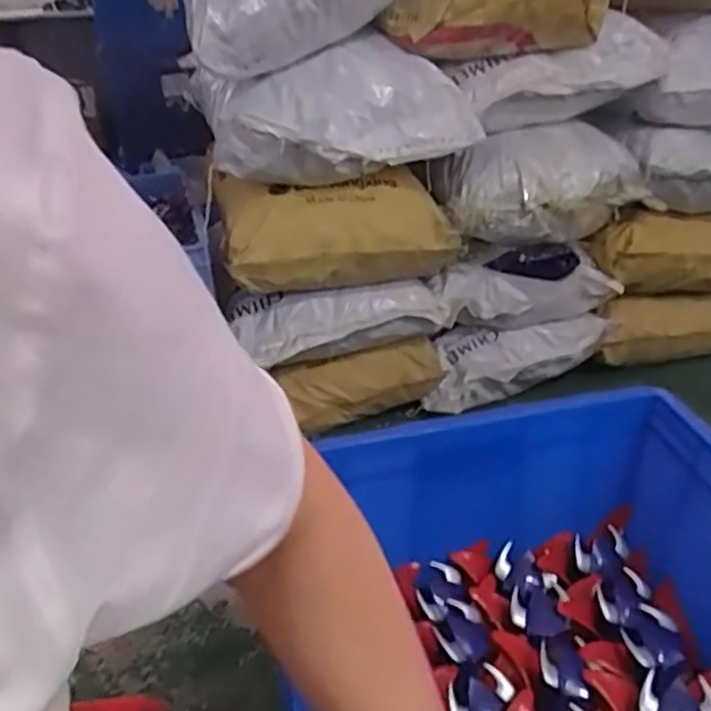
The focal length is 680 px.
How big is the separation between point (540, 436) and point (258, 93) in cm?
79.5

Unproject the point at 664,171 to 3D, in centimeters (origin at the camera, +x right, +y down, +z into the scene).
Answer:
(61.5, -36.6, 135.9)

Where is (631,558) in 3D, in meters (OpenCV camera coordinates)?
(0.280, 0.206, 0.693)

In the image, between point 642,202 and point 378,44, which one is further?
point 642,202

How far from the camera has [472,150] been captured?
49.98 inches

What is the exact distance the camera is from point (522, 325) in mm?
1500

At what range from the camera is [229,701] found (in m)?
1.006

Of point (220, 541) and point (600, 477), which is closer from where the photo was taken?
point (220, 541)

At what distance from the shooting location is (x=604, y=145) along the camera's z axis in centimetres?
136.0

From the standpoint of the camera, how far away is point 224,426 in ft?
0.732

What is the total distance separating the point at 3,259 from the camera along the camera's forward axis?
13.8 cm

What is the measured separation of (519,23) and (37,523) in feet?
4.290

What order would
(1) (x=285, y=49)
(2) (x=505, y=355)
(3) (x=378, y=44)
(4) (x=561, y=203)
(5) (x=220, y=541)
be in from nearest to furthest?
(5) (x=220, y=541) → (1) (x=285, y=49) → (3) (x=378, y=44) → (4) (x=561, y=203) → (2) (x=505, y=355)

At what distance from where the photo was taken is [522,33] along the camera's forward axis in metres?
1.260

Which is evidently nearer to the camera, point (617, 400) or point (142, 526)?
point (142, 526)

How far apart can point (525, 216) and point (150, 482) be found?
1.220 meters

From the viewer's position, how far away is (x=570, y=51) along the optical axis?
1.301 metres

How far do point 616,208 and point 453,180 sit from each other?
36.1 cm

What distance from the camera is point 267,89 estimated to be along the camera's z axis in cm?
113.7

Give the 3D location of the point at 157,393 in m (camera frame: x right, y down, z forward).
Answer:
(-0.054, 0.010, 0.187)

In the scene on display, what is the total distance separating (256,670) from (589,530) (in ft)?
1.972

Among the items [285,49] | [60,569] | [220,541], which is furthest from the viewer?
[285,49]

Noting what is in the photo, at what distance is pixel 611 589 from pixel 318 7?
0.908 meters
